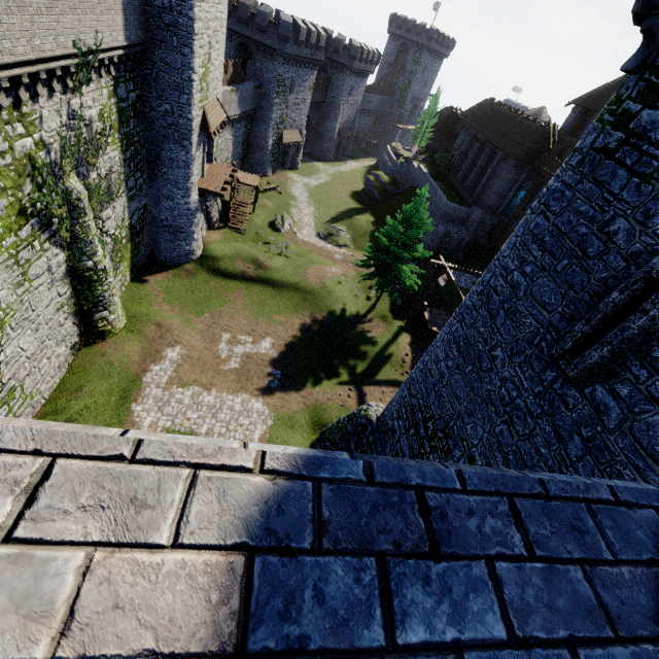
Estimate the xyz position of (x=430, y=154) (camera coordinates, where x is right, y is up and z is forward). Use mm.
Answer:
(17199, 29596, 55875)

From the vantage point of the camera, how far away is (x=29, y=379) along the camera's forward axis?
14.7m

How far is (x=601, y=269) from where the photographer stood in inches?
247

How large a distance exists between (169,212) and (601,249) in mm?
25890

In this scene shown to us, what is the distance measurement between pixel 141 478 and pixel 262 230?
1436 inches

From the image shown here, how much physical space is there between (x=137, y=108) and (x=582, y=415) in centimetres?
2624

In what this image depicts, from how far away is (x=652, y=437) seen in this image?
5051 millimetres

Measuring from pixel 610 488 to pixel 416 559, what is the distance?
40.9 inches

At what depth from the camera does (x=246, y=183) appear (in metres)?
35.6

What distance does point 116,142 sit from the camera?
1838 cm

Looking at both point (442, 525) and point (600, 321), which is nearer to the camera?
point (442, 525)

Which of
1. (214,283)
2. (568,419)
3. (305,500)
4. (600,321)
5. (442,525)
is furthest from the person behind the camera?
(214,283)

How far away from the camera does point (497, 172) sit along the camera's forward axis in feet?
120

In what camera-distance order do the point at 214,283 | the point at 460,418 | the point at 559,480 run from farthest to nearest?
the point at 214,283, the point at 460,418, the point at 559,480

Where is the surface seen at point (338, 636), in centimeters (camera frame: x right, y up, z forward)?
(2, -76, 81)

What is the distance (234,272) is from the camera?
93.4ft

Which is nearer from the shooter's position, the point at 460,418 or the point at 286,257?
the point at 460,418

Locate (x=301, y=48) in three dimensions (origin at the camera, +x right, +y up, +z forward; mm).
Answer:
(-3448, 34169, 40125)

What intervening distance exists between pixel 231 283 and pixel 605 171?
2540 centimetres

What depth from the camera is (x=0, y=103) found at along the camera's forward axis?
10430 millimetres

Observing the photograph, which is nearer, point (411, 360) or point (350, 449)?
point (350, 449)

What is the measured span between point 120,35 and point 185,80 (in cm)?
435

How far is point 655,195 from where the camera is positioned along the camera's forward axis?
18.5 feet
